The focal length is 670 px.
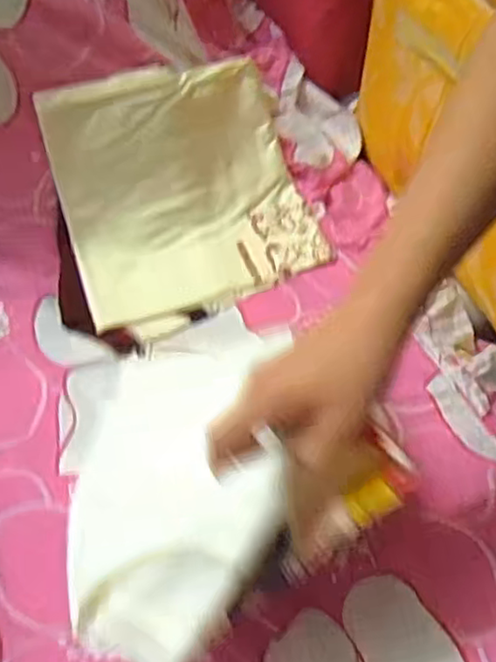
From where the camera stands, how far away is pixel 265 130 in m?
0.729

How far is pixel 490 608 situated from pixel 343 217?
16.37 inches

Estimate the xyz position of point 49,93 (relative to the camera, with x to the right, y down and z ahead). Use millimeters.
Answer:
(-188, -225, 634)

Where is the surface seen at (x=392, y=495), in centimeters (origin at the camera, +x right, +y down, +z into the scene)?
(8.5, 9.7, 39.0)

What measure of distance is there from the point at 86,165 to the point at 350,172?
0.314 meters

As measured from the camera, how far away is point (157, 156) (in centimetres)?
69.7

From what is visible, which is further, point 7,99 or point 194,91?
point 194,91

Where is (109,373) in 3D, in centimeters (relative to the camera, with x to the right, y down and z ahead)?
(-13.0, 4.0, 63.2)

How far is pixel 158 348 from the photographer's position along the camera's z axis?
2.109 feet

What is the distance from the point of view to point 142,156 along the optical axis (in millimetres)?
692

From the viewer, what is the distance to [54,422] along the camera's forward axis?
60.1 cm

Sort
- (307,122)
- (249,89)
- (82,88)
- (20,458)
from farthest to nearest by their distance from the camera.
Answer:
(307,122) > (249,89) > (82,88) > (20,458)

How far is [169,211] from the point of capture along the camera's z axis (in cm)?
71.6

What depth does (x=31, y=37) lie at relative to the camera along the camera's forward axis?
0.602m

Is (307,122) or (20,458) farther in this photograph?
(307,122)

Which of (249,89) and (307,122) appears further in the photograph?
(307,122)

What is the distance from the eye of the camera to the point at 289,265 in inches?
27.64

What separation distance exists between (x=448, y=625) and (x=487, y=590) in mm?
42

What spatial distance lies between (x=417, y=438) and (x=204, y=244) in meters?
0.311

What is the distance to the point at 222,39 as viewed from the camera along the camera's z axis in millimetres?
768

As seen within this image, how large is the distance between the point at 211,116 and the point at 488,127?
39.6cm

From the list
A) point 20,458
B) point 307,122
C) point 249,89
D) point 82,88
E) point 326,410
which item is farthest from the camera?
point 307,122

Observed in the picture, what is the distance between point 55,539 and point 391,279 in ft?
1.144
